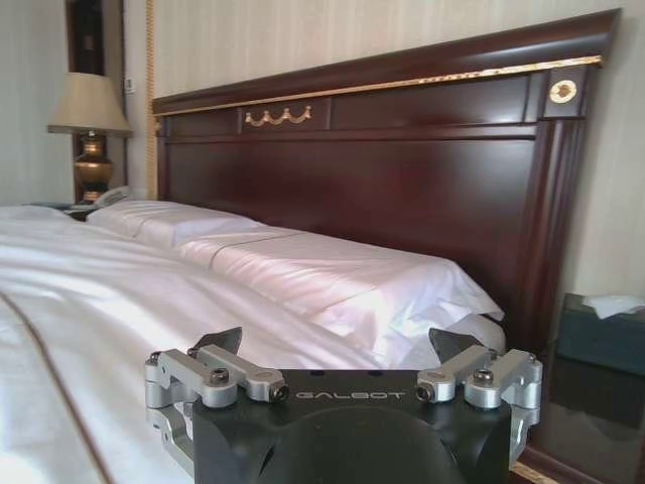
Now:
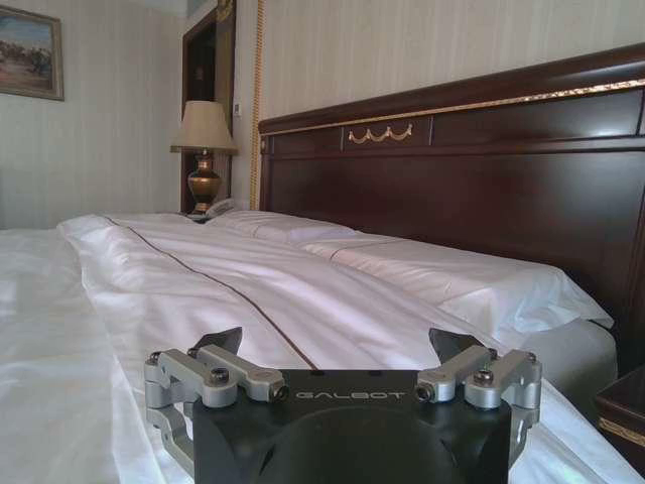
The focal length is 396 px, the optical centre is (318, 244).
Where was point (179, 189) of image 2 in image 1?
[71, 174]
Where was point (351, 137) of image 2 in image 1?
[248, 119]
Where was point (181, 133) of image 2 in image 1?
[60, 111]
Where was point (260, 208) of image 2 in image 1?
[158, 197]
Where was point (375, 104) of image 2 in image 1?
[272, 83]
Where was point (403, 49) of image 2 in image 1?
[301, 23]
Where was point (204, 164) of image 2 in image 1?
[91, 147]
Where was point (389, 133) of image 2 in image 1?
[287, 115]
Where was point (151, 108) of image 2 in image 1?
[29, 80]
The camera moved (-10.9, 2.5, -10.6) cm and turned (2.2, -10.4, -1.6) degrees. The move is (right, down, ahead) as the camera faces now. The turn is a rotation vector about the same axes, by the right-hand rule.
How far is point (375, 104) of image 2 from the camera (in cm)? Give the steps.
Same point in image 1: (272, 83)
Lens distortion: small
Without the rotation = (272, 83) rotated by (-2.2, 10.4, 1.6) degrees = (348, 101)
Shift in x = 348 - 375 = -27 px
Pixels from centre = 348 - 318 = 30 px
Depth = (focal length × move right - pixels from centre × move ahead) / shift = (396 × (-10.9) - 30 × (-10.6)) / (-27) = (-4316.4 - (-318)) / (-27) = -3998.4 / (-27) = 148.1 cm
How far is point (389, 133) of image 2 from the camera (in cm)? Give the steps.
Same point in image 1: (287, 115)
Lens distortion: small
Without the rotation = (287, 115) rotated by (-2.2, 10.4, 1.6) degrees = (362, 131)
Shift in x = 362 - 389 = -27 px
Pixels from centre = 362 - 318 = 44 px
Depth = (focal length × move right - pixels from centre × move ahead) / shift = (396 × (-10.9) - 44 × (-10.6)) / (-27) = (-4316.4 - (-466.4)) / (-27) = -3850 / (-27) = 142.6 cm
